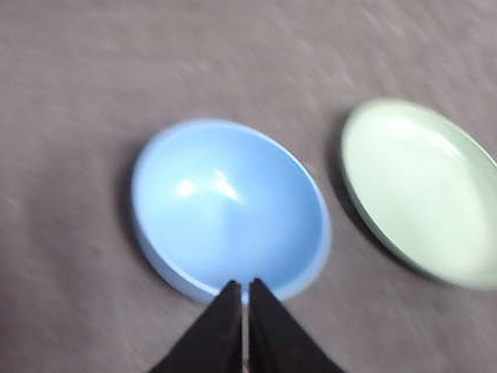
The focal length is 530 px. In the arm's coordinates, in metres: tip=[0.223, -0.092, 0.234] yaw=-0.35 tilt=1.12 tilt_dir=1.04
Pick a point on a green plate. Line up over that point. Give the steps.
Green plate: pixel (430, 191)
Going straight down, the gripper lands: below the image
Error right in the image ~ 0.266 m
Error up in the image ~ 0.265 m
Image right, in the arm's axes = (cos(yaw), sin(yaw)) = (cos(-0.35), sin(-0.35)) = (0.939, -0.343)
Image up, in the arm's axes = (-sin(yaw), cos(yaw)) = (0.343, 0.939)
Move = error right * image right + error up * image up = 0.266 * (0.939, -0.343) + 0.265 * (0.343, 0.939) = (0.341, 0.158) m
Target = tip + move = (0.223, -0.092) + (0.341, 0.158) = (0.564, 0.066) m
Distance to move = sqrt(0.341**2 + 0.158**2) = 0.376 m
Lined up to begin with (within 0.02 m)? 0.376 >= 0.02, so no
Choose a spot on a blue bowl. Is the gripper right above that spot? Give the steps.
Blue bowl: pixel (228, 208)
Going straight down, the gripper lands: below the image
Error right in the image ~ 0.059 m
Error up in the image ~ 0.183 m
Image right, in the arm's axes = (cos(yaw), sin(yaw)) = (cos(-0.35), sin(-0.35)) = (0.939, -0.343)
Image up, in the arm's axes = (-sin(yaw), cos(yaw)) = (0.343, 0.939)
Move = error right * image right + error up * image up = 0.059 * (0.939, -0.343) + 0.183 * (0.343, 0.939) = (0.118, 0.152) m
Target = tip + move = (0.223, -0.092) + (0.118, 0.152) = (0.341, 0.060) m
Distance to move = sqrt(0.118**2 + 0.152**2) = 0.192 m
Lined up (within 0.02 m)? 0.192 >= 0.02, so no
